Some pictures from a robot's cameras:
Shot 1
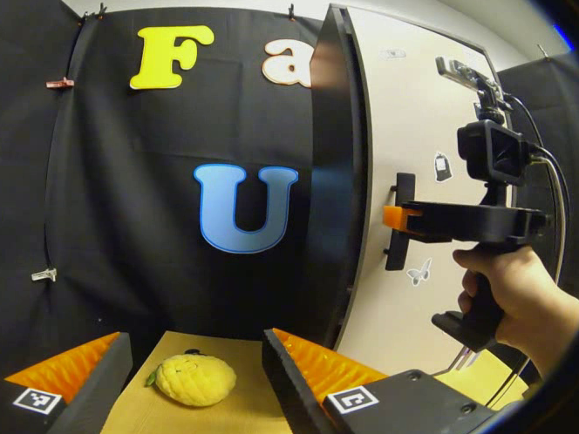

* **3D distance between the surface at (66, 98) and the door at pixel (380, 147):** 0.931 m.
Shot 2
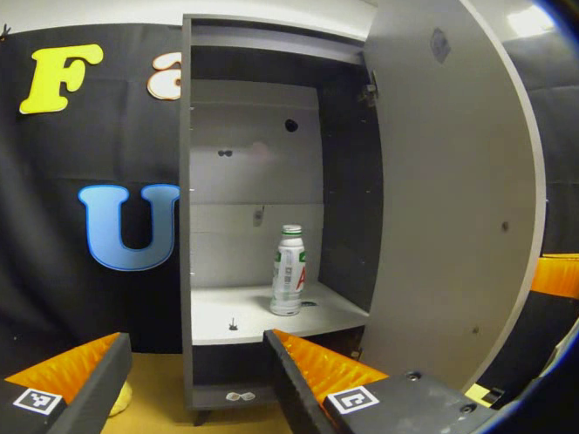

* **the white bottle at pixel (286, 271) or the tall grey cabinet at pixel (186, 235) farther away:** The white bottle.
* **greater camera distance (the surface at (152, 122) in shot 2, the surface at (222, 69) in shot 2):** The surface at (152, 122) in shot 2.
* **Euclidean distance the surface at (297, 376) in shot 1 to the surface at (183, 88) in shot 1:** 0.919 m.
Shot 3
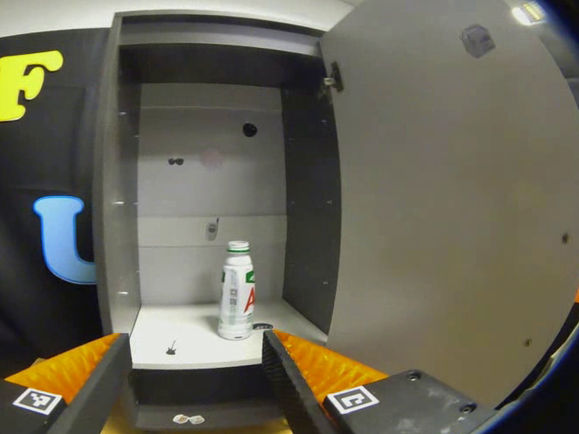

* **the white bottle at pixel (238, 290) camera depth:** 0.455 m.
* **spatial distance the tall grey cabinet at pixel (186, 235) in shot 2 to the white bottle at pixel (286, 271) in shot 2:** 0.238 m.
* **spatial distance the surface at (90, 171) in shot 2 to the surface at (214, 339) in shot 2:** 0.661 m.
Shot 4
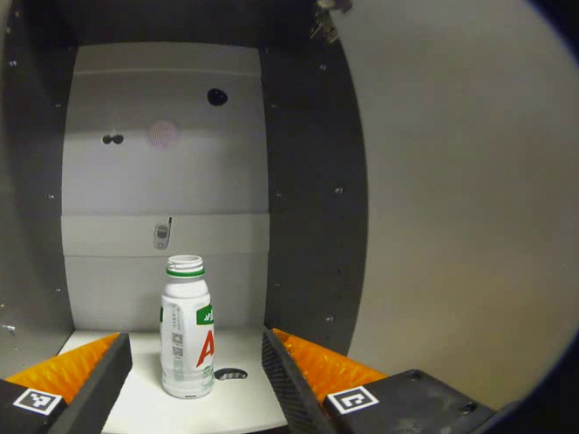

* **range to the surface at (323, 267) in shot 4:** 0.322 m.
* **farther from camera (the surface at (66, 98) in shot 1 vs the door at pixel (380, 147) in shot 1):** The surface at (66, 98) in shot 1.
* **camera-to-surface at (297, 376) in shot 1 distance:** 0.101 m.
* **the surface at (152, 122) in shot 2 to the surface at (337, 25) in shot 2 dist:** 1.094 m.
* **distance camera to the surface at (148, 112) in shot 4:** 0.392 m.
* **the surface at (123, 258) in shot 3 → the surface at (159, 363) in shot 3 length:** 0.210 m.
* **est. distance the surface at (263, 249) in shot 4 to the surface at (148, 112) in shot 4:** 0.336 m.
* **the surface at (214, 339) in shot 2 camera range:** 0.422 m.
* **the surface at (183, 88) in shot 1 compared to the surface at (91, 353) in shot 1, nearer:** The surface at (91, 353) in shot 1.
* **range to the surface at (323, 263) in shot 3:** 0.515 m.
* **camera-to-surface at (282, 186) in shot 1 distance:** 0.863 m.
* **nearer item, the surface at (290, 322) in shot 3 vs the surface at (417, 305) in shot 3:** The surface at (417, 305) in shot 3.
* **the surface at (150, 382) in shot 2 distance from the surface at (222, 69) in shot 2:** 0.981 m.
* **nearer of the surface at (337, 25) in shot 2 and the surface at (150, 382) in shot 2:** The surface at (150, 382) in shot 2.
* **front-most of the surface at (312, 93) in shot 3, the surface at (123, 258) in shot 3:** The surface at (123, 258) in shot 3.
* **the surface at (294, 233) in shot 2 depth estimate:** 0.549 m.
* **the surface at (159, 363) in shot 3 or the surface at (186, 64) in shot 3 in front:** The surface at (159, 363) in shot 3.
